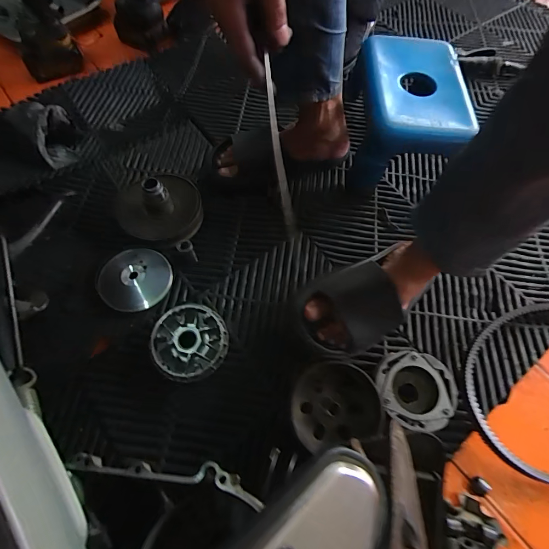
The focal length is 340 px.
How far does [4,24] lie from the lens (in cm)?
81.5

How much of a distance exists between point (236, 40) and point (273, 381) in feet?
1.329

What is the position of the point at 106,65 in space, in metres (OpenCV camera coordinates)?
(-0.388, -0.482, 0.786)

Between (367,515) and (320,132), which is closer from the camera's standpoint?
(367,515)

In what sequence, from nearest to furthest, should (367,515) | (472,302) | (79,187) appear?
(367,515) → (472,302) → (79,187)

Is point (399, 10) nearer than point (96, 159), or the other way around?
point (96, 159)

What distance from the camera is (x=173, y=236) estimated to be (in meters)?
0.570

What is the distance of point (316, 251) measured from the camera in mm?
577

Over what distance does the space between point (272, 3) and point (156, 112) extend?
507mm

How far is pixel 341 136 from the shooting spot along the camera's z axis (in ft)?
1.972

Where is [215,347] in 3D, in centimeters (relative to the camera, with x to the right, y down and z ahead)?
(-8.5, 10.4, 48.9)

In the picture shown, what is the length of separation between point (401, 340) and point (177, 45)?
0.816 m

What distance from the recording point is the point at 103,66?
2.571ft

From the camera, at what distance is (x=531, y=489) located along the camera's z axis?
1.396 ft

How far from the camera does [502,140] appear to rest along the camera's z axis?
1.058 ft

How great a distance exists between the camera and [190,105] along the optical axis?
28.68 inches

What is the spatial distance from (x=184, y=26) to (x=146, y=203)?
20.96 inches

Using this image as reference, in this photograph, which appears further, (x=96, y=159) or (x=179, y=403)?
(x=96, y=159)

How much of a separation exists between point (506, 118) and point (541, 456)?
16.61 inches

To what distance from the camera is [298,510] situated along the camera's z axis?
0.167 metres

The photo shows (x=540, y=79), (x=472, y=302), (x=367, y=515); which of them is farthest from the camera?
(x=472, y=302)

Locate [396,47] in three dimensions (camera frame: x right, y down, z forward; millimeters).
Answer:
(212, -394, 592)

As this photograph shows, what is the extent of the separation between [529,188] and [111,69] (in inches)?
34.07
